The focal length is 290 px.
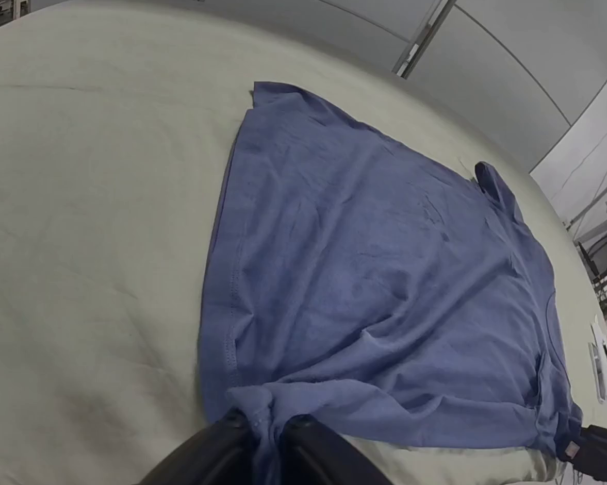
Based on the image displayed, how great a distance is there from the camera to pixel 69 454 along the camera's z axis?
8.7 centimetres

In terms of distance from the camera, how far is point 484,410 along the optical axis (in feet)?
0.690

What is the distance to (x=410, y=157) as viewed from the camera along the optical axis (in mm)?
418

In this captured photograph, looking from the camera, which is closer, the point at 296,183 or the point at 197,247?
the point at 197,247

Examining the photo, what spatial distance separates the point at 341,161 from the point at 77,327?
292mm

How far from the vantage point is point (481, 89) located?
4.232 ft

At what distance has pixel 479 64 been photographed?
1183 millimetres

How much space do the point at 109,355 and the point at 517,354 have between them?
398 millimetres

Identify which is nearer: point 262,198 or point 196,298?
point 196,298

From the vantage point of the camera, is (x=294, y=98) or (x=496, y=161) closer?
(x=294, y=98)

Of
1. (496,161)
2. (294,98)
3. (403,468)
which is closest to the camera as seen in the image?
(403,468)

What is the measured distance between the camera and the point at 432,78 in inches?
50.39

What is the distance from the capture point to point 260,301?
0.601 ft

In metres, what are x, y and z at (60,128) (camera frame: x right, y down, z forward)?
(-0.212, -0.112, 0.190)

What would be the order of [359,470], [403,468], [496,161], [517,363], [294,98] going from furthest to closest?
[496,161], [294,98], [517,363], [403,468], [359,470]

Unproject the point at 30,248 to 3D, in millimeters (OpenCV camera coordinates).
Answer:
(-171, -2, 131)

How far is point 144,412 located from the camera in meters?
0.119

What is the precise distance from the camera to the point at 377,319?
8.37 inches

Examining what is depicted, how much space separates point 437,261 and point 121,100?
1.202 feet

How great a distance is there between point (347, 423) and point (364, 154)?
0.303 meters

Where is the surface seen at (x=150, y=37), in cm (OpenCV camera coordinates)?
(-23.8, -35.3, 36.9)

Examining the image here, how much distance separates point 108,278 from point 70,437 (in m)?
0.096

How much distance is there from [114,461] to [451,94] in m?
1.778
